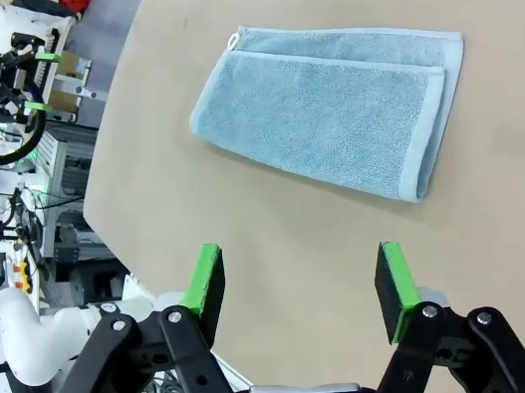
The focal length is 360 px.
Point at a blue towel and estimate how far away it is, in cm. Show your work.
Position in the image: (346, 122)
Edge pixels: (301, 174), (327, 59)
Span in the image = sqrt((327 - 301)^2 + (174 - 59)^2) = 118 px
Actual span ≈ 14.6 cm
Distance = focal length * actual span / span in the image = 360 * 14.6 / 118 = 44.5 cm
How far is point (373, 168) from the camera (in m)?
0.379
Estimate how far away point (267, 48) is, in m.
0.498
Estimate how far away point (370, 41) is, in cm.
40.0
